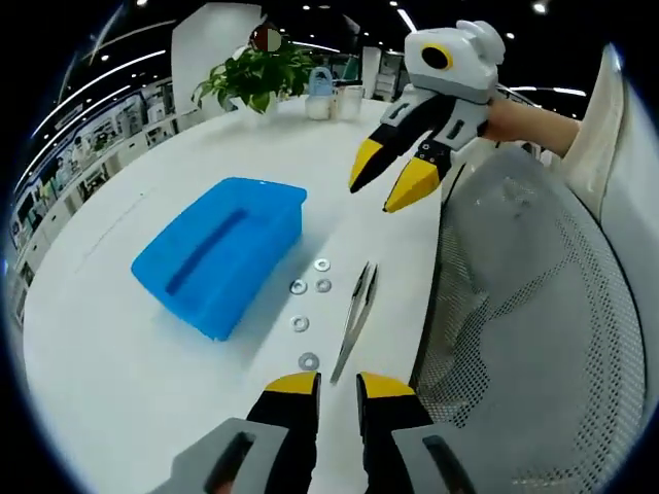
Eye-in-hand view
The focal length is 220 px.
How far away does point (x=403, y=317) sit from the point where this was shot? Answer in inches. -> 7.3 inches
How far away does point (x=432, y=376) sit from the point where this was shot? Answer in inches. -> 6.9 inches
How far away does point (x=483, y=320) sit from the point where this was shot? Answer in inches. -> 7.2 inches
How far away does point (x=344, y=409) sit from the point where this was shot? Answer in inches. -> 5.3 inches
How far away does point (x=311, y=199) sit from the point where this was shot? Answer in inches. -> 11.6 inches
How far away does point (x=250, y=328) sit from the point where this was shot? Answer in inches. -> 6.6 inches
